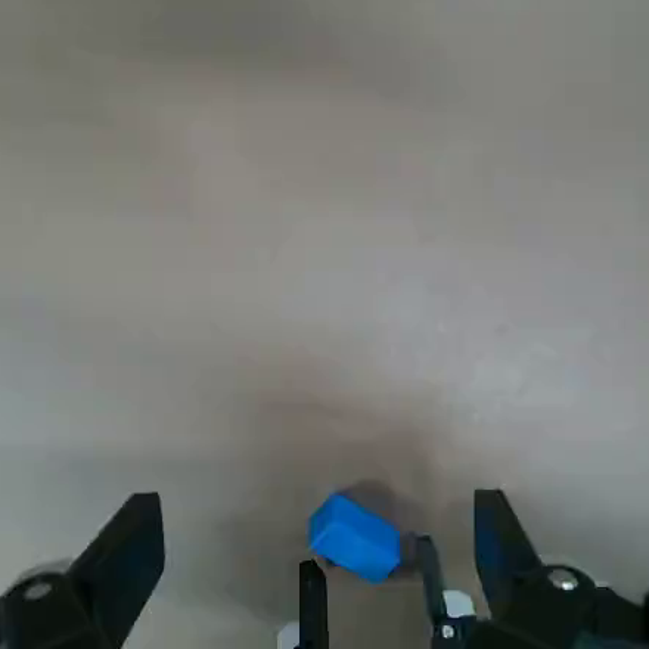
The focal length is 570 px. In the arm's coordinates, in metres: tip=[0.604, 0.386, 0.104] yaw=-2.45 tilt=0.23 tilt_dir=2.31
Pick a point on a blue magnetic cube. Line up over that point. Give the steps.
Blue magnetic cube: at (350, 537)
Spot straight below the gripper: (332, 346)
Error right in the image ~ 0.006 m
Error up in the image ~ -0.078 m
Image right, in the arm's axes = (cos(yaw), sin(yaw)) = (cos(-2.45), sin(-2.45)) = (-0.770, -0.638)
Image up, in the arm's axes = (-sin(yaw), cos(yaw)) = (0.638, -0.770)
Move = error right * image right + error up * image up = 0.006 * (-0.770, -0.638) + (-0.078) * (0.638, -0.770) = (-0.054, 0.056) m
Target = tip + move = (0.604, 0.386) + (-0.054, 0.056) = (0.550, 0.442) m
Length of the move = sqrt((-0.054)**2 + 0.056**2) = 0.078 m
Lined up to begin with (within 0.02 m)? 0.078 >= 0.02, so no
